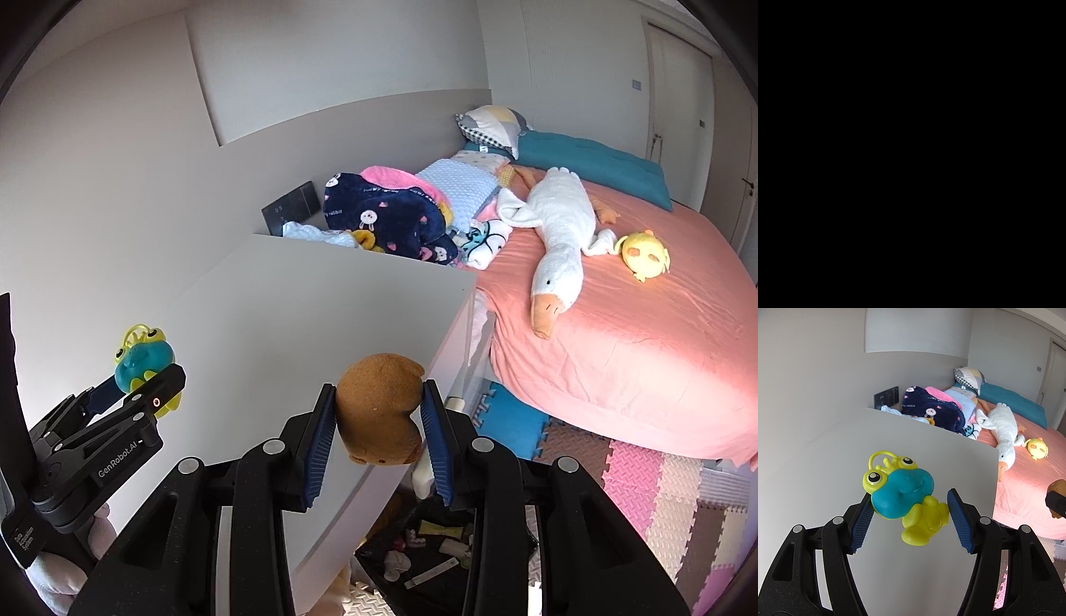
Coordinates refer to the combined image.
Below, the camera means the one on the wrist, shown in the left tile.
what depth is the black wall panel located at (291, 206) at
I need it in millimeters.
About 658mm.
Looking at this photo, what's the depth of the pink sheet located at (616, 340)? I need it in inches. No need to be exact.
About 23in.
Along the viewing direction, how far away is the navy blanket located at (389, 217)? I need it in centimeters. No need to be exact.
About 59cm.
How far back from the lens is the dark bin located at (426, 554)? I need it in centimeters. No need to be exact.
About 63cm.
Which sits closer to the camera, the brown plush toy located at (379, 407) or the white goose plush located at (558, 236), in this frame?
The brown plush toy.
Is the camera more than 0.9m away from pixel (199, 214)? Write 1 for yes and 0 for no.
0
